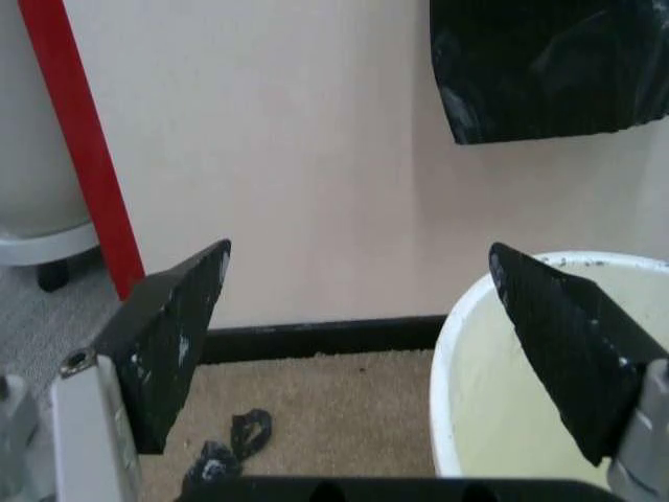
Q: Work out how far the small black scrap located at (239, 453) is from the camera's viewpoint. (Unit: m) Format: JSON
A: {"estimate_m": 0.465}
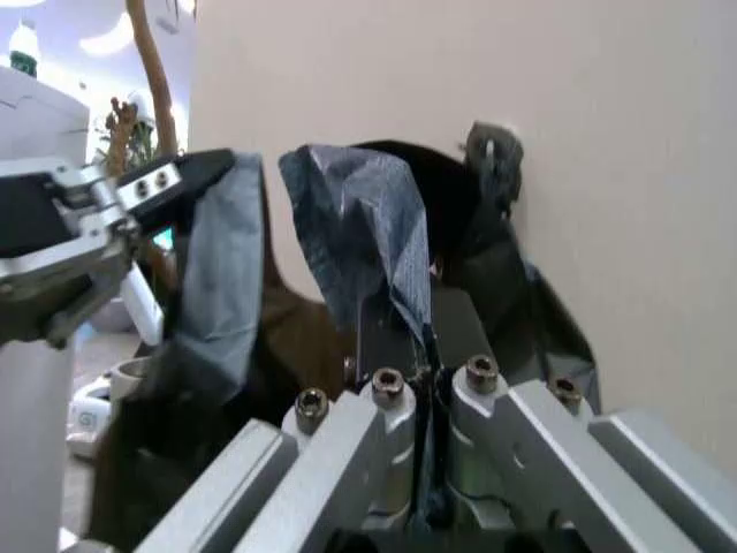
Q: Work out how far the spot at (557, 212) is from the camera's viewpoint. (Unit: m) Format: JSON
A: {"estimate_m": 0.410}
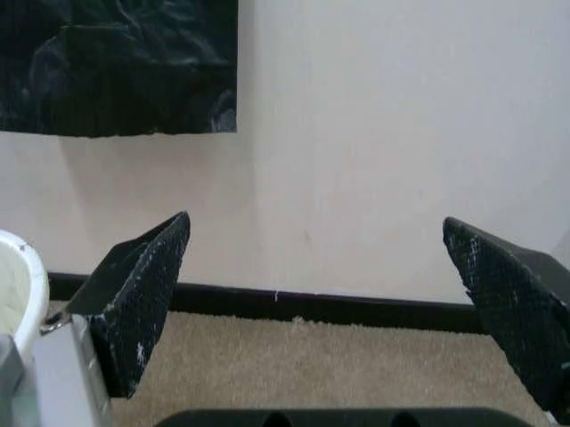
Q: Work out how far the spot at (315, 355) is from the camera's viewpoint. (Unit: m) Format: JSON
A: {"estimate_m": 0.510}
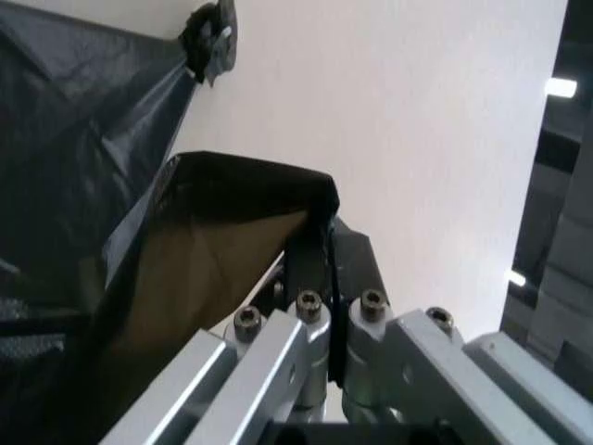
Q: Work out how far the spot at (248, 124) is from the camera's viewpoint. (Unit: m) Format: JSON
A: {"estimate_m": 0.462}
